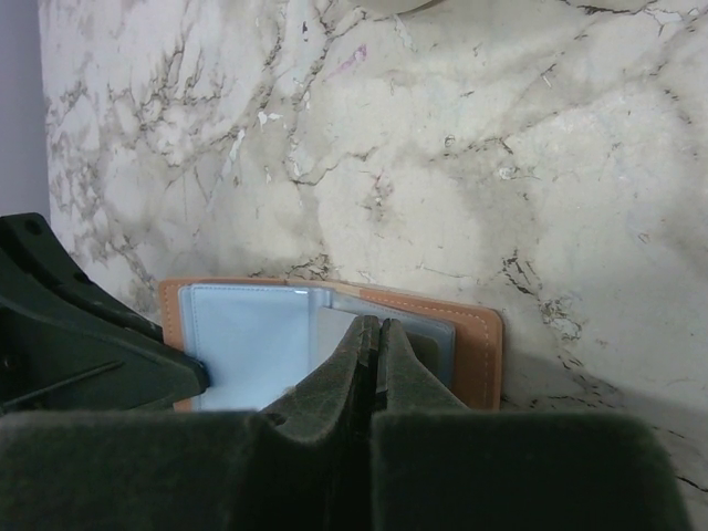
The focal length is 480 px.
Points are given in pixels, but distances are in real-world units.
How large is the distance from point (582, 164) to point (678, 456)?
0.237ft

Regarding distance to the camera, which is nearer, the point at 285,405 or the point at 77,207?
the point at 285,405

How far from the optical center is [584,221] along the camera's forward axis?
4.55 inches

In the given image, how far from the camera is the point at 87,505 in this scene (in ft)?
0.104

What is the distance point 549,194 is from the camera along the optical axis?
122 millimetres

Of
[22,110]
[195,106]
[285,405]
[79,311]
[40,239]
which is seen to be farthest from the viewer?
[22,110]

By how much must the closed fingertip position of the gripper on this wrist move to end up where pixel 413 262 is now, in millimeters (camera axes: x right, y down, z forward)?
(11, -21, 12)

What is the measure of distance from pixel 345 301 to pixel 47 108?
552mm

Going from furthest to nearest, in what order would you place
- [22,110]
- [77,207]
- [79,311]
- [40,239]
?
[22,110], [77,207], [40,239], [79,311]

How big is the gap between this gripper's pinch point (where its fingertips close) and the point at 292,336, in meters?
0.063

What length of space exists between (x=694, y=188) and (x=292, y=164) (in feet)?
0.505

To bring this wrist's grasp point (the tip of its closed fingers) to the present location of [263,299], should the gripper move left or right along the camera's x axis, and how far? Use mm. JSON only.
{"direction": "left", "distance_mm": 45}

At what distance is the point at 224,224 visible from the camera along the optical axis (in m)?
0.263

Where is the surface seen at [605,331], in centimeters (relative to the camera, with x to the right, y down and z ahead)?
(6.2, 1.6, 11.3)

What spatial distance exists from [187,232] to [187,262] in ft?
0.060

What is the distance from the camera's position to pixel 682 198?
0.324 feet

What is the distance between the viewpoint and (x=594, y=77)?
0.366 ft

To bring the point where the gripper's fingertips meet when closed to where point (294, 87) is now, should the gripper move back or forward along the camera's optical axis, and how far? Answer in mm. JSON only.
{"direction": "forward", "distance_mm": 58}

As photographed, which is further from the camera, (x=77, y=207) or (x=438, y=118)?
(x=77, y=207)

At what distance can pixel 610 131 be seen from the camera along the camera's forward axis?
110 millimetres

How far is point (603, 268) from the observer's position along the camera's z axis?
11.3 centimetres

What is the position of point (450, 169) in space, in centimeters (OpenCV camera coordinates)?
(3.0, -3.0, 14.7)

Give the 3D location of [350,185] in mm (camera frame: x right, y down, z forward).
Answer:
(-1, -30, 183)

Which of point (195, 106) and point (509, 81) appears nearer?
point (509, 81)

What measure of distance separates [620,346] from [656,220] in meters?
0.031

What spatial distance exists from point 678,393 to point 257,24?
0.221 meters

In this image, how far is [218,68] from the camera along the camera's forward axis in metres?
0.256
